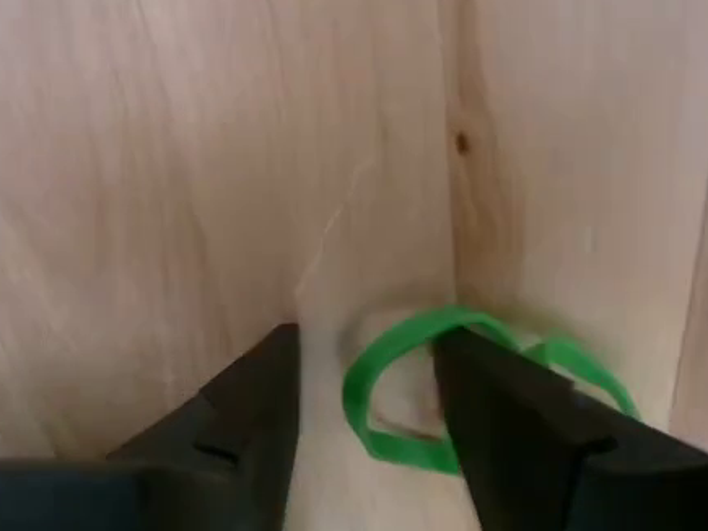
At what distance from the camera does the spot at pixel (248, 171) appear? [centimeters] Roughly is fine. 9 centimeters
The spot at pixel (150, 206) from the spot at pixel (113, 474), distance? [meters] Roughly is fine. 0.07 meters
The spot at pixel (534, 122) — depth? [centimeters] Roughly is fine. 9 centimeters
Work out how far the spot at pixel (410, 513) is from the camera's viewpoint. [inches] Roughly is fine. 5 inches
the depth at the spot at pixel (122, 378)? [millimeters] 105 millimeters
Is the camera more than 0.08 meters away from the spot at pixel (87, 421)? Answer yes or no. Yes
